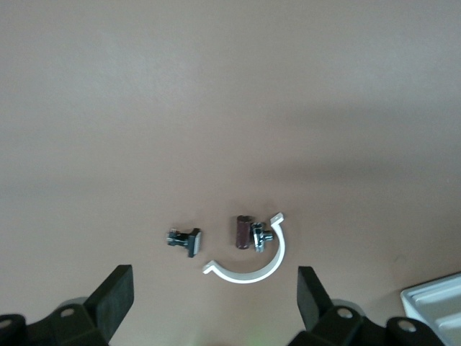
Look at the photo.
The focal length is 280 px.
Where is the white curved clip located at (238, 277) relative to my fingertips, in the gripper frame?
It's 21 mm to the right, 186 mm down and 402 mm forward.
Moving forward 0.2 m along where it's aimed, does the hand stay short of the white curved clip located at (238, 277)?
Yes.
